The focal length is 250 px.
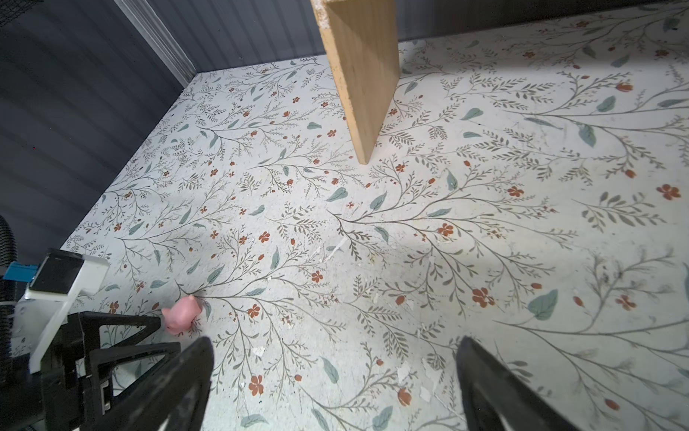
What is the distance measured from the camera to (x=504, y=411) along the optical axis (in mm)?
77

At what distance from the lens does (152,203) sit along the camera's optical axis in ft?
1.529

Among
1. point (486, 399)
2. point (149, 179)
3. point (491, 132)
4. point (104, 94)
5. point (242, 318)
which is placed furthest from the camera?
point (104, 94)

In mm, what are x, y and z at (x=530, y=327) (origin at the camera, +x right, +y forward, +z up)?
(167, 236, -94)

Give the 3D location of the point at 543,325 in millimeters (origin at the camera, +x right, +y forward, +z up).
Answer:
(177, 234, -92)

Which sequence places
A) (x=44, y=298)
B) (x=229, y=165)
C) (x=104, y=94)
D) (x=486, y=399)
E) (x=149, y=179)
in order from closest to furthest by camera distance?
(x=486, y=399) < (x=44, y=298) < (x=229, y=165) < (x=149, y=179) < (x=104, y=94)

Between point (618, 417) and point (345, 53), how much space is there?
0.363 meters

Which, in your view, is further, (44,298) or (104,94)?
(104,94)

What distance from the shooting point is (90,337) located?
0.267 meters

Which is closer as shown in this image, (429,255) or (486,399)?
(486,399)

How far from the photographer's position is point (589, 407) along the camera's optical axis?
0.204m

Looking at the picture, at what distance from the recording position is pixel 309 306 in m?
0.296

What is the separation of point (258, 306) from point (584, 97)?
19.27 inches

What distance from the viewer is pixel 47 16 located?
0.472 metres

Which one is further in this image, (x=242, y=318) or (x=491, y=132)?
(x=491, y=132)

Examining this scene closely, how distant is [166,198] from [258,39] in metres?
0.436

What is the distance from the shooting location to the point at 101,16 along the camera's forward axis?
1.808ft

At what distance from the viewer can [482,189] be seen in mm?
310

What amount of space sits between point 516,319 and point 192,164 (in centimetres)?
56.3

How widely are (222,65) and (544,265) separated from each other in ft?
2.792

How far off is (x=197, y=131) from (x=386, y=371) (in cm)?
57.7

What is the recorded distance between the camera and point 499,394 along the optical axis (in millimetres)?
78

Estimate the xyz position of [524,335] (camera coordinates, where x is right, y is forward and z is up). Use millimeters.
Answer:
(160, 234, -100)
